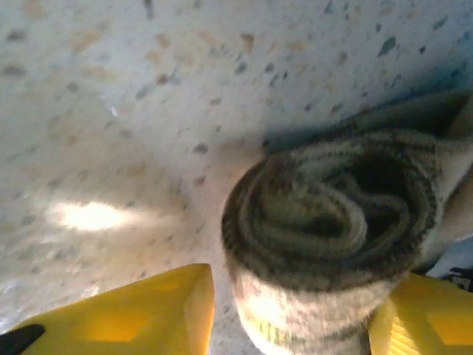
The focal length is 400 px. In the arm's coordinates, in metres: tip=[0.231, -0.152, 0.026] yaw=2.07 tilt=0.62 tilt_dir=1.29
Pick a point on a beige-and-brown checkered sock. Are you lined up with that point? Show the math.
Beige-and-brown checkered sock: pixel (332, 227)
Going straight down, the gripper lands at: (256, 223)
Offset right in the image ≈ 0.009 m
Offset up in the image ≈ 0.026 m
Image right, in the arm's axes = (cos(yaw), sin(yaw)) = (cos(2.07), sin(2.07)) = (-0.479, 0.878)
Image up, in the arm's axes = (-sin(yaw), cos(yaw)) = (-0.878, -0.479)
Move = offset right × image right + offset up × image up = 0.009 × (-0.479, 0.878) + 0.026 × (-0.878, -0.479) = (-0.027, -0.005) m
Goal = tip + move = (0.231, -0.152) + (-0.027, -0.005) = (0.204, -0.157) m
Distance to move = √((-0.027)² + (-0.005)²) = 0.027 m
Lined up (within 0.02 m)? 0.027 ≥ 0.02, so no
